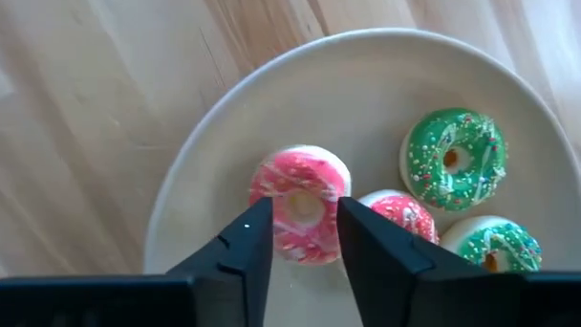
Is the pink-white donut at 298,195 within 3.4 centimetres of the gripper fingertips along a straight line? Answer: Yep
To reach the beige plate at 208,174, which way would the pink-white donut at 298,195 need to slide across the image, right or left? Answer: Left
